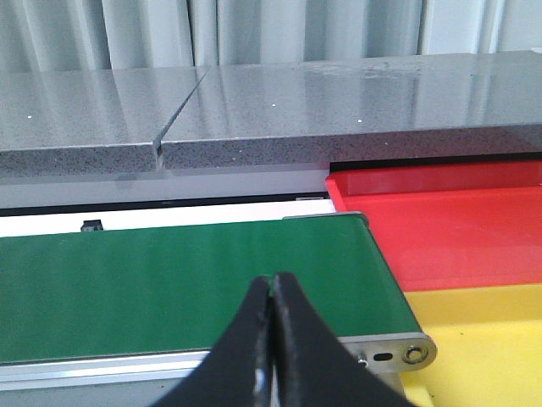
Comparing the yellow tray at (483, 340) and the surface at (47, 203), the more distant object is the surface at (47, 203).
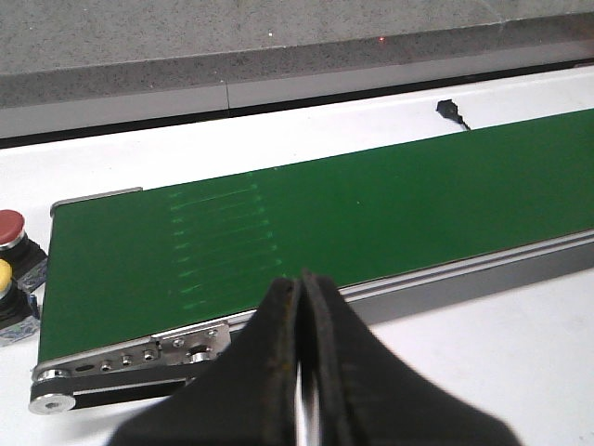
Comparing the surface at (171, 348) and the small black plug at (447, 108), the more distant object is the small black plug at (447, 108).
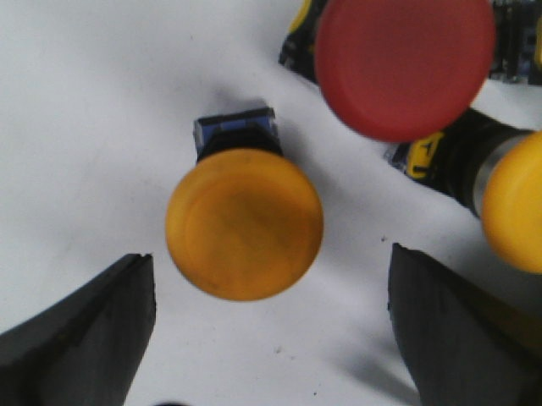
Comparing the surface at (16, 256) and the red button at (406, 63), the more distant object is the surface at (16, 256).
